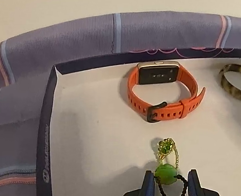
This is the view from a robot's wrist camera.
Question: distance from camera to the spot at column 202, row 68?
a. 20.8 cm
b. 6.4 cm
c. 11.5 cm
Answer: a

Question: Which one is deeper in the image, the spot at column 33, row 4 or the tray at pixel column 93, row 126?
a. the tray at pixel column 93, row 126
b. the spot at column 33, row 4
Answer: b

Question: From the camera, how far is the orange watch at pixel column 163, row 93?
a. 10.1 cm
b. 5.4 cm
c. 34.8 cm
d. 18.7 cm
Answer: d

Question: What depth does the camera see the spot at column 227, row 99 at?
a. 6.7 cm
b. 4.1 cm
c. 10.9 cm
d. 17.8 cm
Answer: d

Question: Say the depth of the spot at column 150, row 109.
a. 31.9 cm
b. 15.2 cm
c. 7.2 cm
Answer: b

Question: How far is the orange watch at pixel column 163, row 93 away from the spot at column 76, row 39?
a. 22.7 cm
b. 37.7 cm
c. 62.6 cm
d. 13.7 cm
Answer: d

